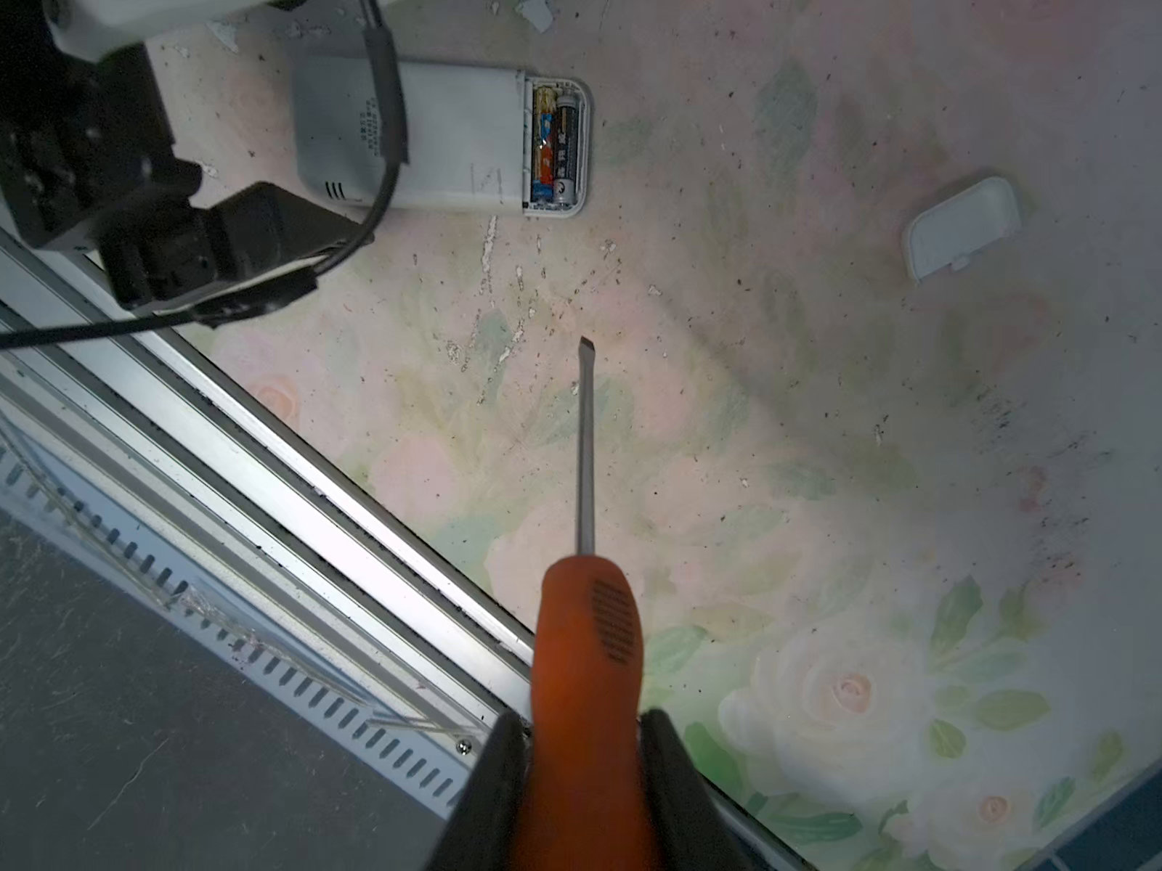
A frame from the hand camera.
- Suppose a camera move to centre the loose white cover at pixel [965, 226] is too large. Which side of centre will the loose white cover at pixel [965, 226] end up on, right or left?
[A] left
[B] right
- A
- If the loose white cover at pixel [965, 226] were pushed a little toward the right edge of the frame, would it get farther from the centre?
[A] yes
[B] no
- A
